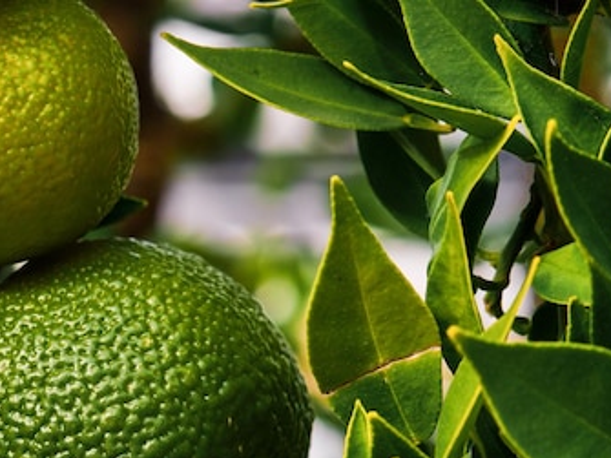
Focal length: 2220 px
Depth to the green citrus fruit at pixel (108, 393), please. In m, please. No need to be exact.
=> 0.35
Work out how far point (93, 37) is from the camera's viewpoint. In m, please. No need to be exact.
=> 0.36
Can you measure the green citrus fruit at pixel (108, 393) to the sunlit leaf at pixel (301, 86) (m)? No need to be exact.
=> 0.06
Tell me how far into the scene the sunlit leaf at pixel (301, 86) sits, measured from the camera. In m, please. No need to be exact.
=> 0.36
Kindly provide the distance between the small green leaf at pixel (371, 329) and point (103, 114). In m, please. No need to be exact.
=> 0.06
Estimate depth: the small green leaf at pixel (371, 329). In m, please. No need to be exact.
=> 0.33
How far away from the viewer does point (41, 230) sit (m)? No need to be exact.
=> 0.36
Estimate the distance between the camera and point (103, 114). In m, please. No need to be exact.
=> 0.36
